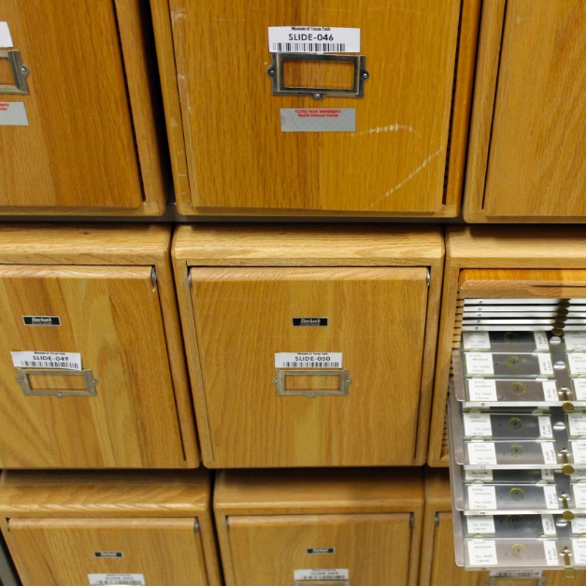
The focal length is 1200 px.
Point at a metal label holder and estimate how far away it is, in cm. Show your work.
Pixel: (318, 92)
Opposite edges: (266, 72), (368, 77)
Span in the image = √((368 − 266)² + (77 − 72)²) = 102 px
Real span ≈ 7.8 cm
Distance from the camera = focal length × real span / span in the image = 1200 × 7.8 / 102 = 91.8 cm
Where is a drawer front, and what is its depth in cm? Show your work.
Pixel: (342, 329)
Opposite edges: (200, 357), (421, 370)
Span in the image = √((421 − 200)² + (370 − 357)²) = 221 px
Real span ≈ 19.5 cm
Distance from the camera = focal length × real span / span in the image = 1200 × 19.5 / 221 = 105.9 cm
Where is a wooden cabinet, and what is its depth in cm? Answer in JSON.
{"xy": [564, 278], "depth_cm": 102.1}
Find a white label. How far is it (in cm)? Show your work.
Pixel: (313, 39)
Opposite edges: (268, 38), (359, 40)
Span in the image = √((359 − 268)² + (40 − 38)²) = 91 px
Real span ≈ 6.8 cm
Distance from the camera = focal length × real span / span in the image = 1200 × 6.8 / 91 = 89.7 cm
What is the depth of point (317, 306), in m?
1.019
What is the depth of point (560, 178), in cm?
98.1
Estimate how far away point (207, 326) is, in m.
1.027
